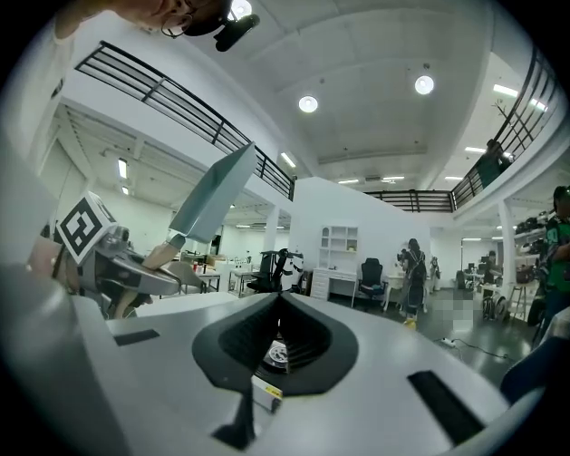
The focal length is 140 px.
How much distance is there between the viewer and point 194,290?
2040 millimetres

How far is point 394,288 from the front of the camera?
2571mm

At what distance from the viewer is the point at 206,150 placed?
222.1 centimetres

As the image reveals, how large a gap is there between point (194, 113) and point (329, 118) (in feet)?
14.773

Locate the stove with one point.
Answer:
[275, 354]

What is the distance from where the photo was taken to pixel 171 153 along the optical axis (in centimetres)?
190.3

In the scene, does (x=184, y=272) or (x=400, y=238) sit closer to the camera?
(x=184, y=272)

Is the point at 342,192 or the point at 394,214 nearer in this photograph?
the point at 394,214

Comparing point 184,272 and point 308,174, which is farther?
point 308,174

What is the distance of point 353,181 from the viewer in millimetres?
7162

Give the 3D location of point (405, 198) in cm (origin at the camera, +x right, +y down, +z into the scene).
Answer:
(442.2, -104.7, 400.3)

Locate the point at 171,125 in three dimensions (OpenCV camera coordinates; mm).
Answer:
(-2003, -1811, 1632)

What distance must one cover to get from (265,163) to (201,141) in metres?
1.862

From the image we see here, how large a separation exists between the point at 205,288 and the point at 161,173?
344.6 cm

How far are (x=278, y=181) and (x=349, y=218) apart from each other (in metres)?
2.499

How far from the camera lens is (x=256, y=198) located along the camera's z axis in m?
3.498

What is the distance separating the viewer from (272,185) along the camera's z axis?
403.7 cm

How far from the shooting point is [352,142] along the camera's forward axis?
5.077m
